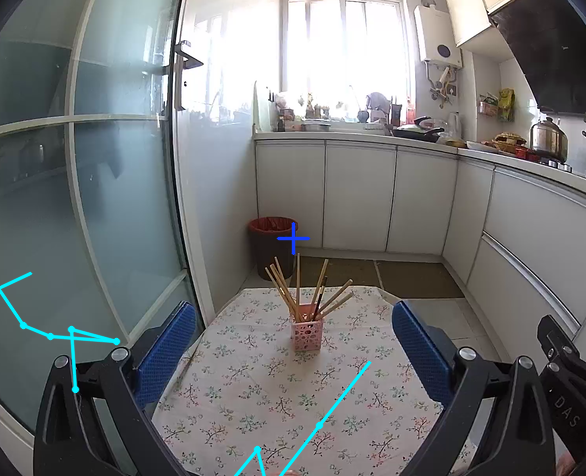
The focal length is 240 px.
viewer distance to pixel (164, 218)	18.7 inches
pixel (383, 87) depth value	61.7 inches
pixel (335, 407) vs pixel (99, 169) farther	pixel (335, 407)
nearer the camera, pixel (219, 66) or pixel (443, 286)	pixel (219, 66)
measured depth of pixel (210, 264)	36.0 inches
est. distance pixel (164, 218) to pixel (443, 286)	55.2 inches
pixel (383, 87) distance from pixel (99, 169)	78.0 inches
